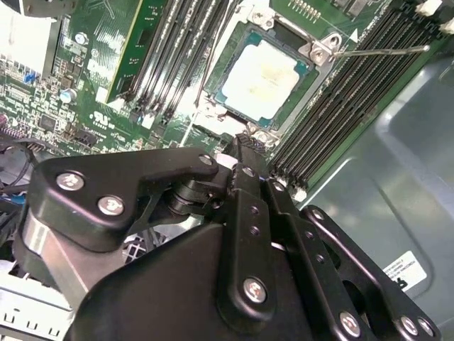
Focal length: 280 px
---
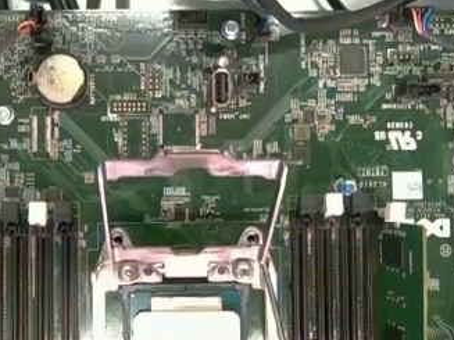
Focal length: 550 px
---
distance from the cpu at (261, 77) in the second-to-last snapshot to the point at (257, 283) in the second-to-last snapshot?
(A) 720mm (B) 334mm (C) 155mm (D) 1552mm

C

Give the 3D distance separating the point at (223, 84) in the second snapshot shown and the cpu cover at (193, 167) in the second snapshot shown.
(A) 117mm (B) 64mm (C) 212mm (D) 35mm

D

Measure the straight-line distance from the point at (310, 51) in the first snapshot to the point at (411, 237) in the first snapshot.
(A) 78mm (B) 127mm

B

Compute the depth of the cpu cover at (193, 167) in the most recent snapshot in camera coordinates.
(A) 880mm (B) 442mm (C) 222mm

C

